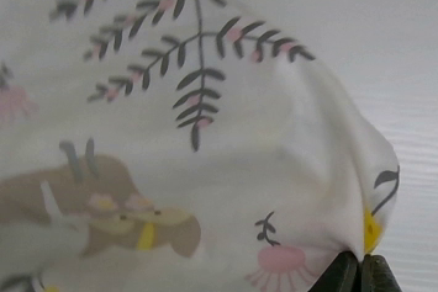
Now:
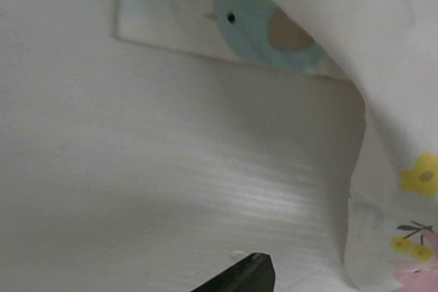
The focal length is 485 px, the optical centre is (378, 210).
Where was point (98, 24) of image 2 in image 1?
out of view
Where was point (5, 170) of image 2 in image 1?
out of view
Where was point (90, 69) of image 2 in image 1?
out of view
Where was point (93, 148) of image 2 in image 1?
out of view
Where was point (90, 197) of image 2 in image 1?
out of view
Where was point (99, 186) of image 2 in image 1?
out of view
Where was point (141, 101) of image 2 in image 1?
out of view
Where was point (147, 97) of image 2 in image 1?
out of view
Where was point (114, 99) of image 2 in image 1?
out of view
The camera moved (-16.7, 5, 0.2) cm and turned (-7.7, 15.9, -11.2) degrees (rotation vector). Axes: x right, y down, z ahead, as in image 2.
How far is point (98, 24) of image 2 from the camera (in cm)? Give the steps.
In image 1: out of view, so can't triangulate
Depth: about 13.6 cm
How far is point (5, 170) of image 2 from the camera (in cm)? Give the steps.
In image 1: out of view, so can't triangulate
Depth: about 13.6 cm
